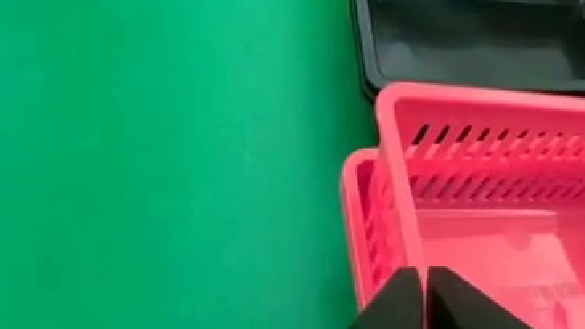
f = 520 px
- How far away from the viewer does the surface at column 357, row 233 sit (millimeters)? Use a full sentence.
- The distance from the camera to the surface at column 357, row 233 is 150 millimeters.
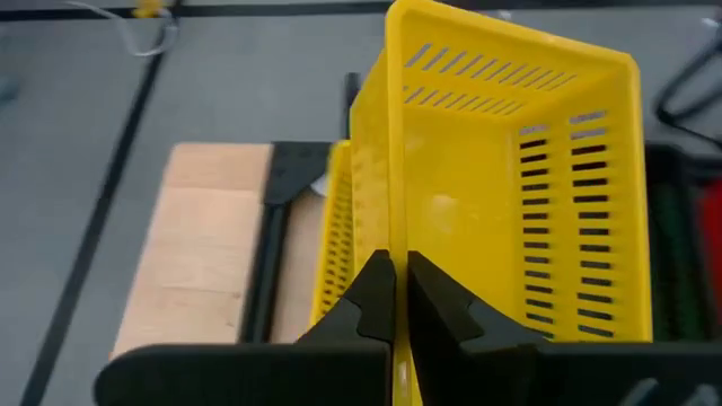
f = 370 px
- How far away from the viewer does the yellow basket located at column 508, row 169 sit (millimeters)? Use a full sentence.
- The distance from the camera to the yellow basket located at column 508, row 169 is 192 millimeters.
